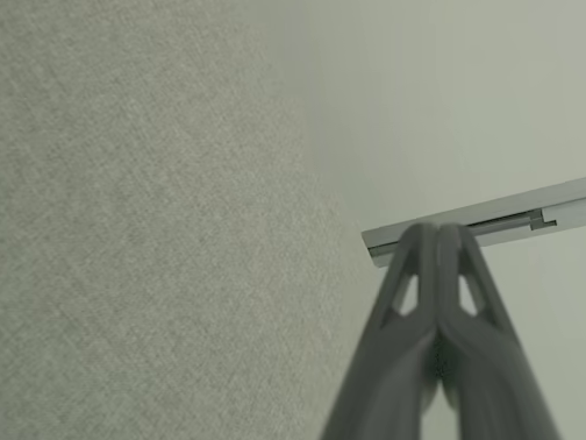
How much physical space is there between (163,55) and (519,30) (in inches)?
17.89

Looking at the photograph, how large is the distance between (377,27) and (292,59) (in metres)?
0.112

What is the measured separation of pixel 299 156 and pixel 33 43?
183 mm

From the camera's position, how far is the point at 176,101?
0.907ft

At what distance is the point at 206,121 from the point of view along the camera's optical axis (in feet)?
0.963

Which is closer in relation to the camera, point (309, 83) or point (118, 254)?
point (118, 254)

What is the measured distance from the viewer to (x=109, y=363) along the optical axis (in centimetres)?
21.3

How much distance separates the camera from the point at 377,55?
0.662 meters

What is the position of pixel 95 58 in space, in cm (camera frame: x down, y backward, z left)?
(-6.2, -24.2, 7.3)

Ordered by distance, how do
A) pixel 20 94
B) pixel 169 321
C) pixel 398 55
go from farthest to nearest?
pixel 398 55 → pixel 169 321 → pixel 20 94

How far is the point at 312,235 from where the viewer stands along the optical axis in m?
0.360

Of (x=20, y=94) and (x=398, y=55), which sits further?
(x=398, y=55)

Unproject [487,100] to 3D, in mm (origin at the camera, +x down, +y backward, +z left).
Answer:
(-141, -637, -225)

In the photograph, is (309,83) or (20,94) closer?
(20,94)

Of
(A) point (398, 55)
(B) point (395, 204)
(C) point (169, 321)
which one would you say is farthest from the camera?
(B) point (395, 204)

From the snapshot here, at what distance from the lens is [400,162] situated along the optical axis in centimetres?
71.1

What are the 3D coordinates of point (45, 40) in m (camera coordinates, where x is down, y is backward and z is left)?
(-0.063, -0.225, 0.084)

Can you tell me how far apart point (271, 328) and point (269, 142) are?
111mm

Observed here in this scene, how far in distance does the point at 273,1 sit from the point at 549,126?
0.354 meters

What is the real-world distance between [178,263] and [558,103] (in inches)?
20.45

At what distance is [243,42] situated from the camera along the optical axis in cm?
35.4

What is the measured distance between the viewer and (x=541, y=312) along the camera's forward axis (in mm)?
733

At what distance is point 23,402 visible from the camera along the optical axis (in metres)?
0.187
